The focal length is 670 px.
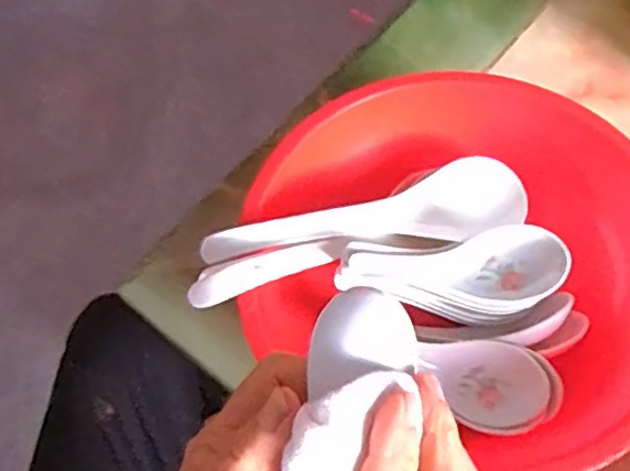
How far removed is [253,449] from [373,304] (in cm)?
7.4

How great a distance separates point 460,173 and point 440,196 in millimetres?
20

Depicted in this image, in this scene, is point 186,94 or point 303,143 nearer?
point 303,143

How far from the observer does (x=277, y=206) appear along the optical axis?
0.41m

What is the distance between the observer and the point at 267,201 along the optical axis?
40.7 cm

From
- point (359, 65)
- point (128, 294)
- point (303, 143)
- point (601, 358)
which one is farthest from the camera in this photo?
point (359, 65)

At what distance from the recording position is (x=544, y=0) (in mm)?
561

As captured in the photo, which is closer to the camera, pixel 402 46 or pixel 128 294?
pixel 128 294

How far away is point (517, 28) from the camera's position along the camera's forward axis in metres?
0.55

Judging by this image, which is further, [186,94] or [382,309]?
[186,94]

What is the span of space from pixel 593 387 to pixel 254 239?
0.20m

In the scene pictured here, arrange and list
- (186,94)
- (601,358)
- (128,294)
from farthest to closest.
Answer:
(186,94) → (128,294) → (601,358)

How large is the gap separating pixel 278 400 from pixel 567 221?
0.869 ft

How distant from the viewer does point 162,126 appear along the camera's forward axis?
113.6cm

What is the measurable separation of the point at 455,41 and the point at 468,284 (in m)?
0.24

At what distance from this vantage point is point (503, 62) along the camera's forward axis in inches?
21.16

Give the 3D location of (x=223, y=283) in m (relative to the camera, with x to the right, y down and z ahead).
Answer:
(-0.049, 0.026, 0.360)

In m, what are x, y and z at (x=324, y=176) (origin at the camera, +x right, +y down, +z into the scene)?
(0.006, -0.037, 0.425)

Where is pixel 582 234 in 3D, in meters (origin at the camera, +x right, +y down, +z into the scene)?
(0.163, 0.000, 0.413)

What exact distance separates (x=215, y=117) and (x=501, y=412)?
0.85 metres

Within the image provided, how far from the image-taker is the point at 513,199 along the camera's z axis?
1.427ft

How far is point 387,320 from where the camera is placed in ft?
0.86

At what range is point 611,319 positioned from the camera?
0.39 metres
